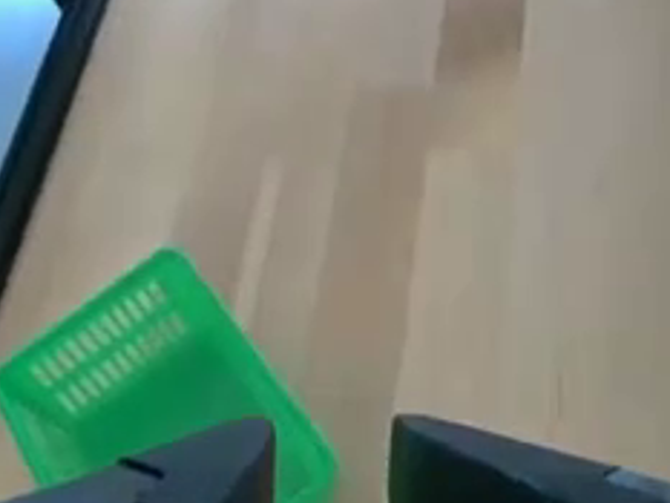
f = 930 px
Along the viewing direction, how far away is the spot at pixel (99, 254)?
I'd say 53.0 centimetres.
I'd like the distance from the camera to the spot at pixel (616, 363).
42.3 centimetres from the camera.
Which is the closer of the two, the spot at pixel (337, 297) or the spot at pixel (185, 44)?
The spot at pixel (337, 297) is closest.
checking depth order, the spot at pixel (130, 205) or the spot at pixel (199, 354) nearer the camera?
Looks like the spot at pixel (199, 354).
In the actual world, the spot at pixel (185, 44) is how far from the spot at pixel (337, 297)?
That's roughly 23.4 centimetres.
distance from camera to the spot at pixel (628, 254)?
Roughly 45.3 centimetres from the viewpoint.
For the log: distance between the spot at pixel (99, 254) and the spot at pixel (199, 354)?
Somewhere around 10.6 centimetres.
